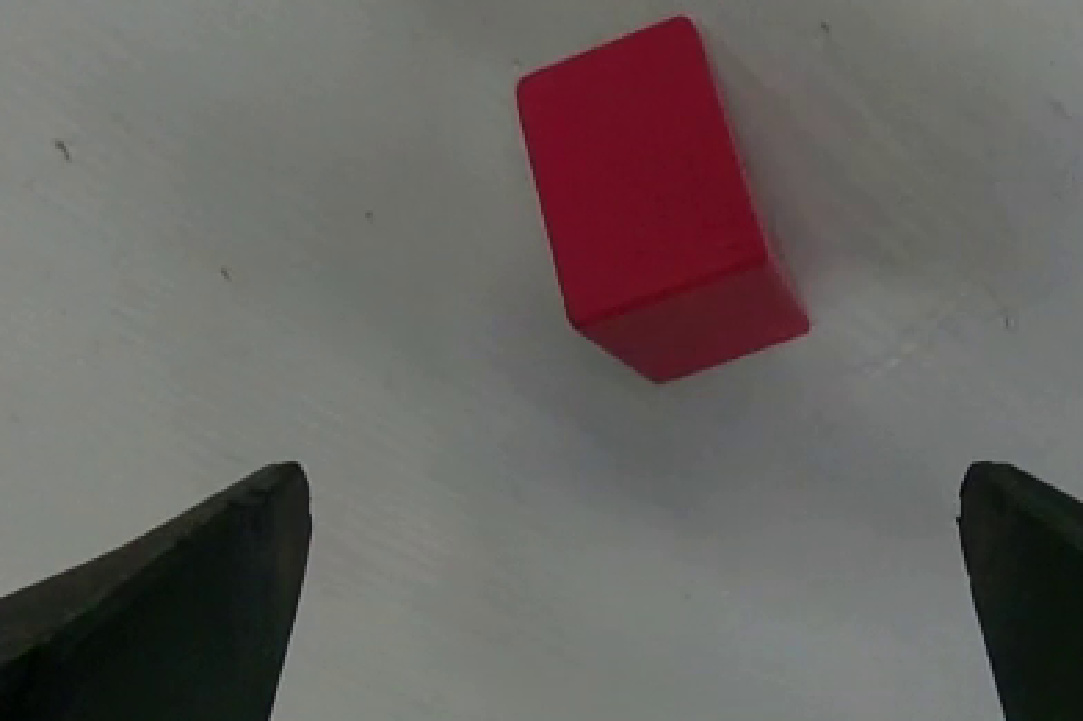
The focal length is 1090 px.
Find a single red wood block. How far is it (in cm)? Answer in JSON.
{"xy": [658, 200], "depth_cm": 15.0}
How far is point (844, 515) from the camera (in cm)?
20.0
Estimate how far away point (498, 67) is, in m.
0.165
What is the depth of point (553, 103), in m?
0.159
